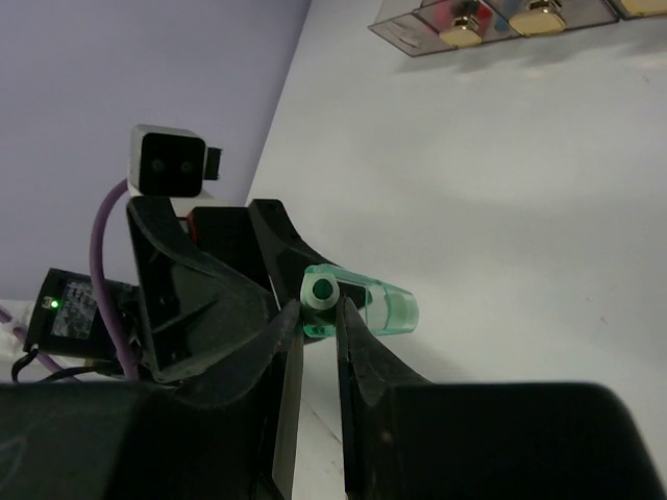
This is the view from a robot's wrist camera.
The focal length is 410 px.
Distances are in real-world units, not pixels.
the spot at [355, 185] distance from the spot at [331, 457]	30.1 cm
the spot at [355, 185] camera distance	50.1 cm
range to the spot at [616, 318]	23.5 cm
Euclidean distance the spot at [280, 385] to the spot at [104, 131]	76.8 cm
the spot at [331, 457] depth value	40.7 cm
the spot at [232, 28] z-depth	76.2 cm
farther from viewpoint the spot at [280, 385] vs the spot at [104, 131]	The spot at [104, 131]
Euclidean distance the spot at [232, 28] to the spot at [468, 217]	64.6 cm
